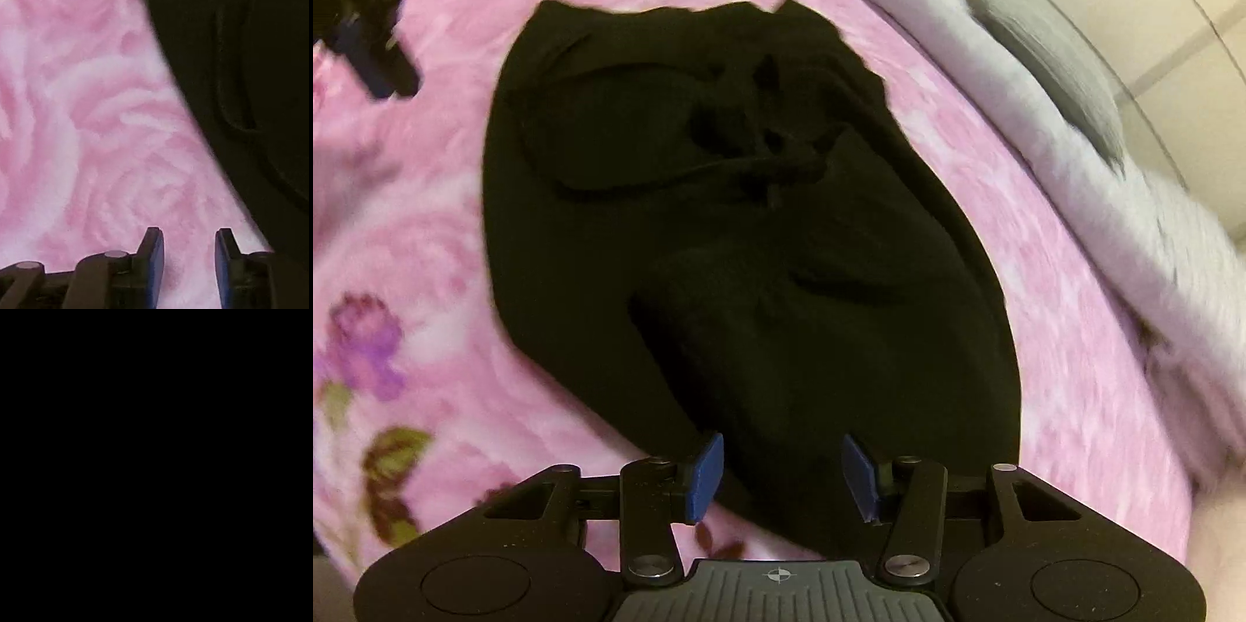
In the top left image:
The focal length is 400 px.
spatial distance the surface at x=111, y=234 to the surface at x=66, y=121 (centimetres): 5.8
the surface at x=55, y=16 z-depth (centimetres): 20.1
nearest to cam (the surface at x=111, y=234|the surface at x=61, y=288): surface at x=61, y=288
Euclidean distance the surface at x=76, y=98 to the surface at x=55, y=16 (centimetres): 4.7
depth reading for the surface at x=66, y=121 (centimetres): 19.3
